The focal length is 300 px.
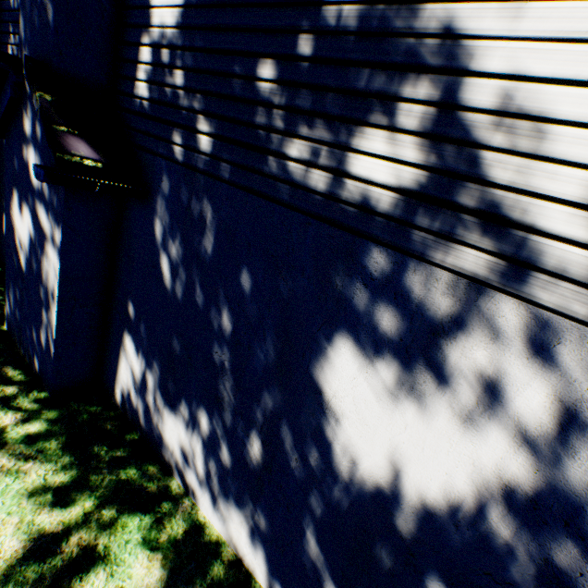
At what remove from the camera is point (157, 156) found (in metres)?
3.21

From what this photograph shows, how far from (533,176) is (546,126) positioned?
23 centimetres

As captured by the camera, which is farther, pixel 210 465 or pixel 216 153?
pixel 210 465

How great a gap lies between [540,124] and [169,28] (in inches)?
131

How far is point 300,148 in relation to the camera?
223cm

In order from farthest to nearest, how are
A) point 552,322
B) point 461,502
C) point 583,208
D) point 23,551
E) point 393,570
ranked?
point 23,551 → point 393,570 → point 461,502 → point 552,322 → point 583,208

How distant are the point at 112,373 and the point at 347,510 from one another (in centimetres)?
370

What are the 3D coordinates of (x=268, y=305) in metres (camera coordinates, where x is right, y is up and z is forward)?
(-0.22, -0.10, 2.55)

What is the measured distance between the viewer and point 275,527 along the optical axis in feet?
9.13

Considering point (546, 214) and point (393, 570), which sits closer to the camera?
point (546, 214)

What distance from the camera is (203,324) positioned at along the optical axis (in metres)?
3.06

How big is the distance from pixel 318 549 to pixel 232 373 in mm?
1663

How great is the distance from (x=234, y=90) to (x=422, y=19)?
59.1 inches

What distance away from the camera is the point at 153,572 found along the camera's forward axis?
2.80 m

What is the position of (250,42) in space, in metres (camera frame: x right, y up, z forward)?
(-0.36, 2.03, 2.39)

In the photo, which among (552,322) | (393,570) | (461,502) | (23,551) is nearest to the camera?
(552,322)

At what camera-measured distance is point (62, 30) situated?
3.01m

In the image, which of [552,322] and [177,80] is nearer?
[552,322]

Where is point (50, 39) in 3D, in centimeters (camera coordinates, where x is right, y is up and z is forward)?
(-249, 261, 303)

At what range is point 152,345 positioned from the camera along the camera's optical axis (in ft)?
12.0

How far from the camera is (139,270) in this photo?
364 centimetres

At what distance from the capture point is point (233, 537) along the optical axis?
314 centimetres

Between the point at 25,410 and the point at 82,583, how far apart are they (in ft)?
7.57
